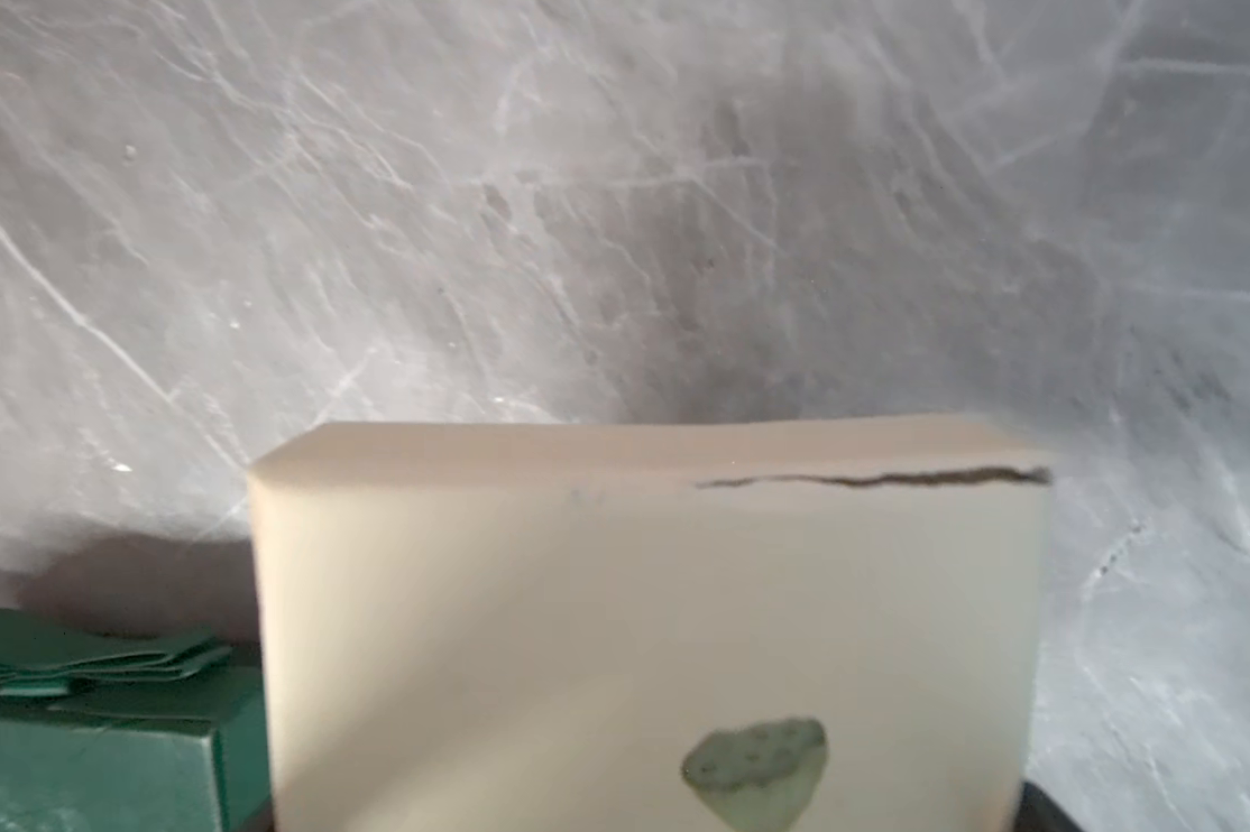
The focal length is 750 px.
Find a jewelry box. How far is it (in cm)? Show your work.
Pixel: (649, 673)
Edge pixels: (272, 759), (1026, 751)
Size in pixels = sqrt((1026 - 272)^2 + (759 - 751)^2) = 754 px
True size: about 8.3 cm
Distance from the camera = focal length * true size / size in pixels = 750 * 8.3 / 754 = 8.3 cm
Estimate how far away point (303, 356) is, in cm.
17.3
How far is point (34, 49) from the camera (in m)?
0.17
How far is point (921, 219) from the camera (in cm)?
15.2
